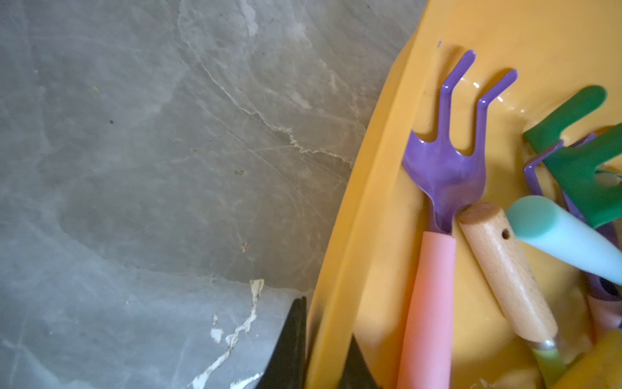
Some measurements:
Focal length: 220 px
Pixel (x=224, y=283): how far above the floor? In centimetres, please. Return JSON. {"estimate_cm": 0.0}
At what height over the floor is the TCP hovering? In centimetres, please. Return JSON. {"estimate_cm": 3.3}
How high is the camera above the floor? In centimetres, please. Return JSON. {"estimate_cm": 13.0}
